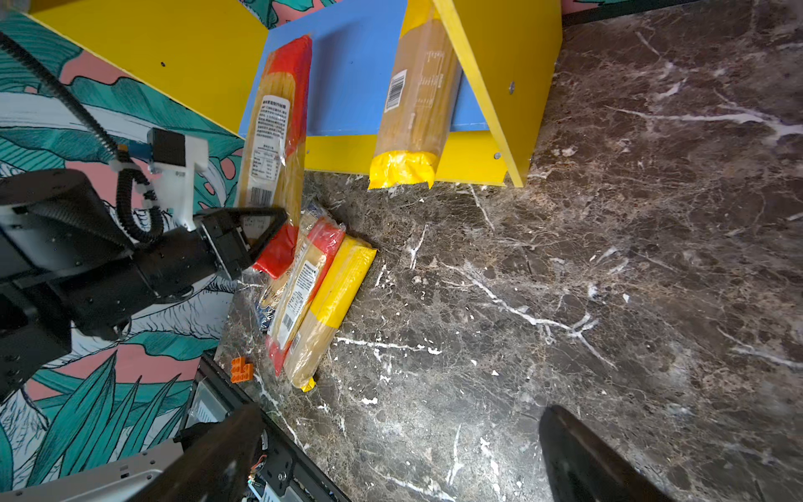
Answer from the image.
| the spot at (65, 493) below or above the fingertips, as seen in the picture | below |
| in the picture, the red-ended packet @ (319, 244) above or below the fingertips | above |
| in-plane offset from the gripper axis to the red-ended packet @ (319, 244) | left by 14.3 cm, down by 11.6 cm |
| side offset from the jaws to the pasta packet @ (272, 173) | left by 15.9 cm |
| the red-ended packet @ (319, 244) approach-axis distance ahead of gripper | 39.3 cm |
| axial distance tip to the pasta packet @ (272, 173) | 29.2 cm |
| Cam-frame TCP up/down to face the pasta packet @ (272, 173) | up |
